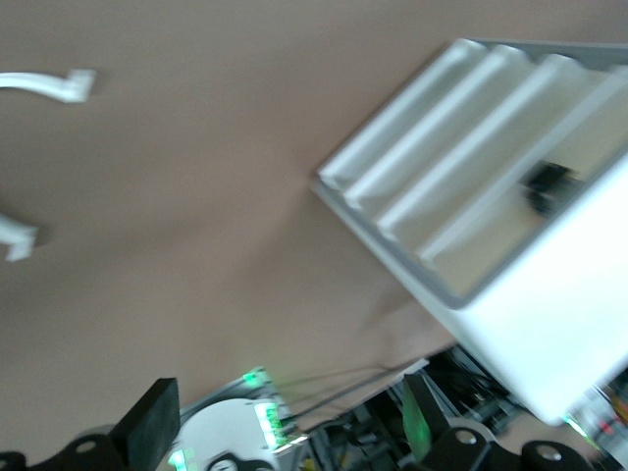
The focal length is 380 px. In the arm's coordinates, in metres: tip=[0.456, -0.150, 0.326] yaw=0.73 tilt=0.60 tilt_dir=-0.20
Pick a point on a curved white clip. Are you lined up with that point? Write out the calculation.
Curved white clip: pixel (18, 235)
Where the gripper would land, going straight down: (194, 153)
Offset right in the image ≈ -0.183 m
Offset up in the image ≈ -0.048 m
Image right, in the arm's axes = (cos(yaw), sin(yaw)) = (cos(0.73), sin(0.73)) = (0.745, 0.667)
Image up, in the arm's axes = (-sin(yaw), cos(yaw)) = (-0.667, 0.745)
Move = offset right * image right + offset up * image up = -0.183 * (0.745, 0.667) + (-0.048) * (-0.667, 0.745) = (-0.104, -0.158) m
Target = tip + move = (0.456, -0.150) + (-0.104, -0.158) = (0.352, -0.308) m
Distance to move = sqrt((-0.104)^2 + (-0.158)^2) = 0.189 m
Lined up (within 0.02 m)? 0.189 >= 0.02, so no
